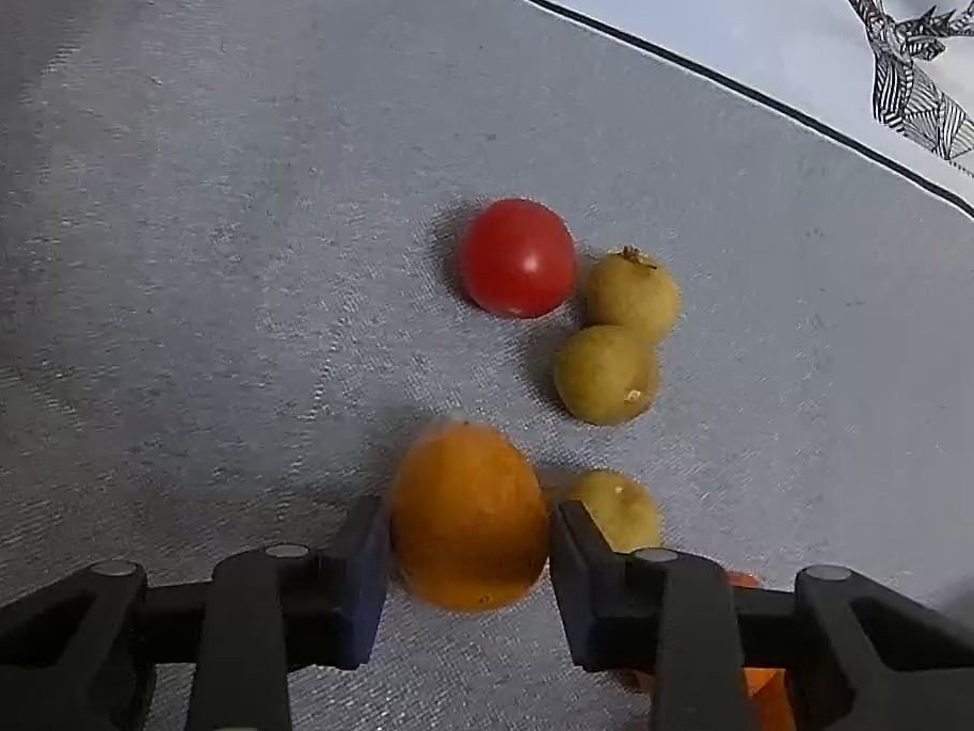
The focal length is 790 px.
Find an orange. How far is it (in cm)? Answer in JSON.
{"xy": [469, 520], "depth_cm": 14.2}
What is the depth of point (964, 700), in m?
0.060
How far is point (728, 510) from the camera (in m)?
0.219
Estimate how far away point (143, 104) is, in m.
0.192
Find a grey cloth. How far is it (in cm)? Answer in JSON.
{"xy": [66, 169], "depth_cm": 17.2}
